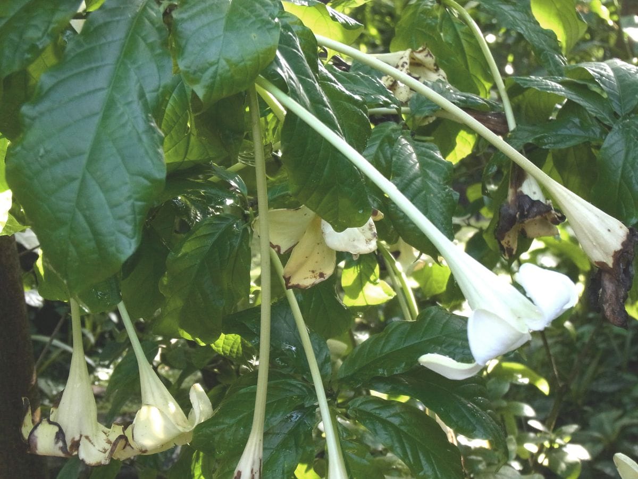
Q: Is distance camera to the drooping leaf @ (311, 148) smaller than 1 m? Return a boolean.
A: True
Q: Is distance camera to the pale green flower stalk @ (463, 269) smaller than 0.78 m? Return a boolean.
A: True
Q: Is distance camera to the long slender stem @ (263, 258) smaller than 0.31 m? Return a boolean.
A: False
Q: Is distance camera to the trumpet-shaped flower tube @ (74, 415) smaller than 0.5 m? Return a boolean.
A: False
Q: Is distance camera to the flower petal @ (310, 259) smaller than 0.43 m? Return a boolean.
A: False
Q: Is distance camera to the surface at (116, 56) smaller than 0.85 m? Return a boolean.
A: True
